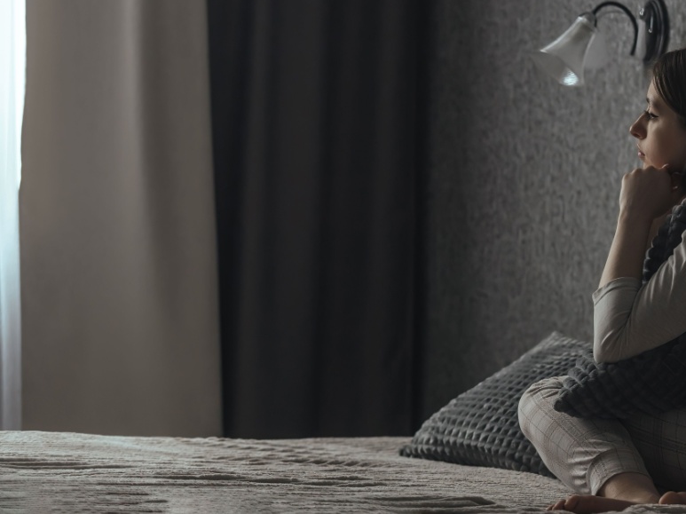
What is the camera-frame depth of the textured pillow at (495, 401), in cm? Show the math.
Edge pixels: (400, 455), (587, 344)
True span across the view ≈ 41.1 cm
Span in pixels = sqrt((587 - 400)^2 + (455 - 344)^2) = 217 px
Focal length ≈ 2190 px
Distance from the camera = focal length * true span / span in pixels = 2190 * 41.1 / 217 = 414.8 cm
